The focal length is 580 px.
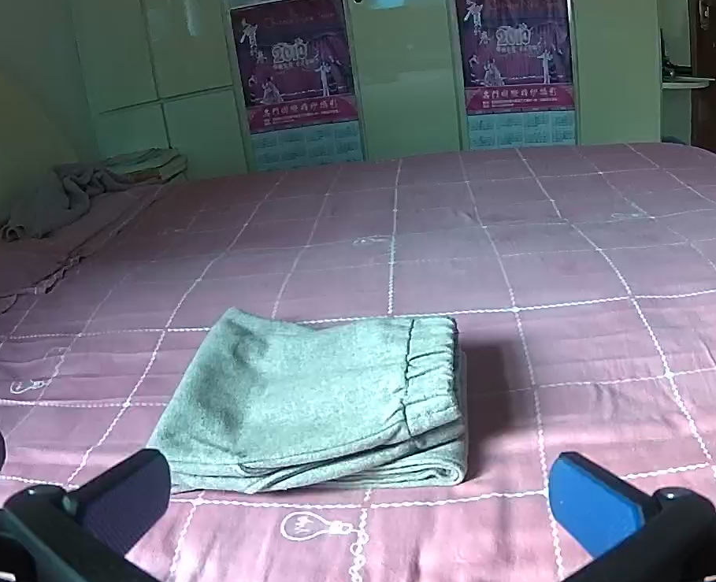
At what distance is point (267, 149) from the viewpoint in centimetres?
214.8

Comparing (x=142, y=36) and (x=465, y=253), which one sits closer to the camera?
(x=465, y=253)

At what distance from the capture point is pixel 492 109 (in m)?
2.05

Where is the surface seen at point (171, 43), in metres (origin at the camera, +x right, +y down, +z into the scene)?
(-0.681, -0.914, 1.965)

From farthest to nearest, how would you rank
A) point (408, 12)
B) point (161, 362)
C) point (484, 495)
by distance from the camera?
point (408, 12)
point (161, 362)
point (484, 495)

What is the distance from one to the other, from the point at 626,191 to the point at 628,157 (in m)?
0.32

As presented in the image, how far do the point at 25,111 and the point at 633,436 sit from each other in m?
1.90

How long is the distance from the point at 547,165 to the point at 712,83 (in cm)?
151.9

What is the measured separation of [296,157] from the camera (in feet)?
7.09

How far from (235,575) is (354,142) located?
1.88m

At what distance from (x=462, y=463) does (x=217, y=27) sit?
75.93 inches

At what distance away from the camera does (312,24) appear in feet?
6.38

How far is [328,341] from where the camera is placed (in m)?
0.65

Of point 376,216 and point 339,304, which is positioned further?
point 376,216

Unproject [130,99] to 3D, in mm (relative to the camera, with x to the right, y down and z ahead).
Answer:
(-859, -733, 2048)

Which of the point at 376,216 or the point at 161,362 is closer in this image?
the point at 161,362

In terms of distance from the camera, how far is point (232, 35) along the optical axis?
1.96m

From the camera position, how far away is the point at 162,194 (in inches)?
63.78

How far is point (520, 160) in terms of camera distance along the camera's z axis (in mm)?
1446

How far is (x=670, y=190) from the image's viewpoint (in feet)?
3.58

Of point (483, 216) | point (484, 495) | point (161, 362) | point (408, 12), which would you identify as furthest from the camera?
point (408, 12)

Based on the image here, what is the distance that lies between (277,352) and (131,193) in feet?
3.73

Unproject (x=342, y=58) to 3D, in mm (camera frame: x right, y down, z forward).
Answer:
(-56, -828, 1997)
